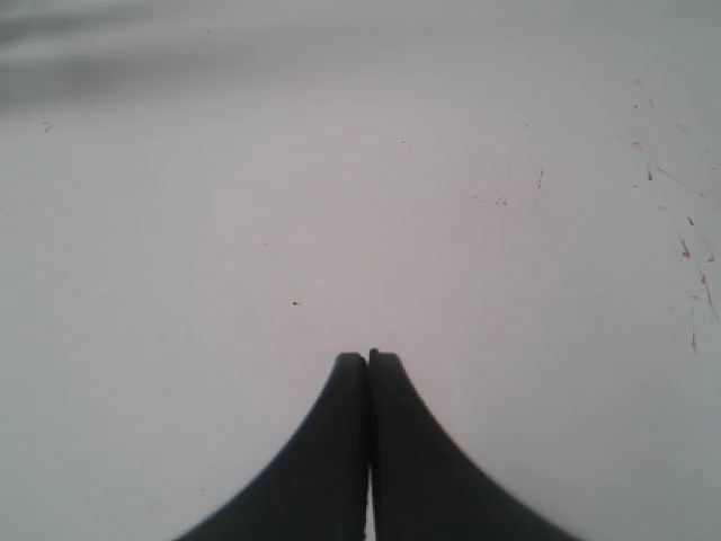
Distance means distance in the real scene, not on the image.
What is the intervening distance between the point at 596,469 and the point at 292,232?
0.213 meters

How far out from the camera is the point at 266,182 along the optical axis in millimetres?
391

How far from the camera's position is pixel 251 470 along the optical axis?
0.806 feet

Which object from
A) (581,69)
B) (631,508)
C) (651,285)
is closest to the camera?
(631,508)

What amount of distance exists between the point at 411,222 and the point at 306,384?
0.130 metres

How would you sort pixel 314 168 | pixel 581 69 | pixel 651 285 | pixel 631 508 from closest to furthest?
pixel 631 508 → pixel 651 285 → pixel 314 168 → pixel 581 69

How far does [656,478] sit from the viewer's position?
236 mm

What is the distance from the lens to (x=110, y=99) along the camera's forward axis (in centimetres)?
46.8

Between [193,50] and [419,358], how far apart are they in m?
0.378

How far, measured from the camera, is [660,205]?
35.4 cm

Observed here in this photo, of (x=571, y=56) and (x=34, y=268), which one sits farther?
(x=571, y=56)

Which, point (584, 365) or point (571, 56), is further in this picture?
point (571, 56)

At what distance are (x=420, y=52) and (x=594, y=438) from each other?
36.0 cm

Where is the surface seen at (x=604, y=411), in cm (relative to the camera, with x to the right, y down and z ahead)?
(11.3, 7.7, 25.8)

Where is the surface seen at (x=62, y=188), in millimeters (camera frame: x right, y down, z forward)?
(-211, -40, 399)

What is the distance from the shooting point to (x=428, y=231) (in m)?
0.351

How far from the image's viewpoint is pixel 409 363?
0.891 feet

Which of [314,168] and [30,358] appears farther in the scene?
[314,168]

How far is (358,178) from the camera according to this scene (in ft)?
1.278

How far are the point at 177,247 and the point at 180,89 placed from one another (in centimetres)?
18.5

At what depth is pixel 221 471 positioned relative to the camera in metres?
0.249

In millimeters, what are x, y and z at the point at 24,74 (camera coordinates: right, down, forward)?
(-299, -152, 501)

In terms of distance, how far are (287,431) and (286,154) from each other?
21.9cm
